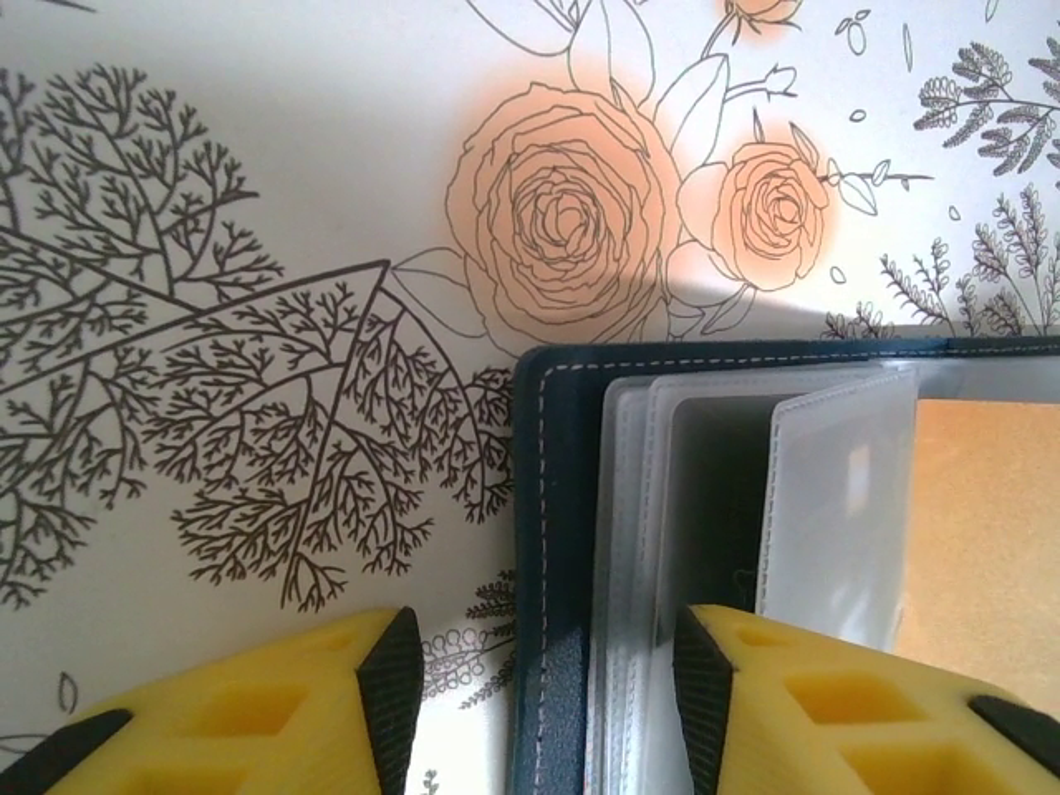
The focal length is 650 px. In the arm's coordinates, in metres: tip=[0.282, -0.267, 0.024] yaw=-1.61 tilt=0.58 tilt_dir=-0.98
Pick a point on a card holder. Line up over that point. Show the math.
Card holder: pixel (539, 547)
Going straight down, the gripper lands at: (534, 622)
Error right in the picture: about 0.002 m
Error up in the picture: about 0.012 m
Picture right, in the arm's axes = (cos(yaw), sin(yaw)) = (cos(-1.61), sin(-1.61)) = (-0.039, -0.999)
Picture up, in the arm's axes = (-sin(yaw), cos(yaw)) = (0.999, -0.039)
Move = error right * picture right + error up * picture up = 0.002 * (-0.039, -0.999) + 0.012 * (0.999, -0.039) = (0.012, -0.002) m
New position = tip + move = (0.282, -0.267) + (0.012, -0.002) = (0.294, -0.269) m
Distance to move = sqrt(0.012^2 + (-0.002)^2) = 0.012 m
Lined up already (within 0.02 m)? 0.012 < 0.02, so yes
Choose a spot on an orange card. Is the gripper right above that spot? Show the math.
Orange card: pixel (986, 530)
Going straight down, the gripper lands at: (534, 622)
Error right in the picture: about 0.090 m
Error up in the picture: about 0.004 m
Picture right, in the arm's axes = (cos(yaw), sin(yaw)) = (cos(-1.61), sin(-1.61)) = (-0.039, -0.999)
Picture up, in the arm's axes = (-sin(yaw), cos(yaw)) = (0.999, -0.039)
Move = error right * picture right + error up * picture up = 0.090 * (-0.039, -0.999) + 0.004 * (0.999, -0.039) = (0.000, -0.090) m
New position = tip + move = (0.282, -0.267) + (0.000, -0.090) = (0.282, -0.357) m
Distance to move = sqrt(0.000^2 + (-0.090)^2) = 0.090 m
Lined up (within 0.02 m)? 0.090 >= 0.02, so no
